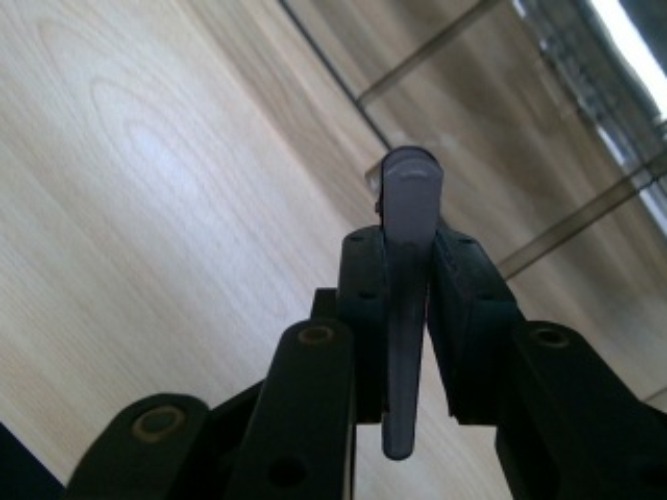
point 211,201 distance from viewpoint:
19.5 centimetres.
the thin grey handle @ 409,192 observed depth:
8.8 centimetres.
estimated depth of point 253,336:
20.1 centimetres.
point 42,405 distance from lens:
21.5 centimetres.
depth at point 536,261:
18.5 centimetres.
camera depth of point 105,38:
19.0 centimetres.
distance from camera to point 188,303:
20.2 centimetres.
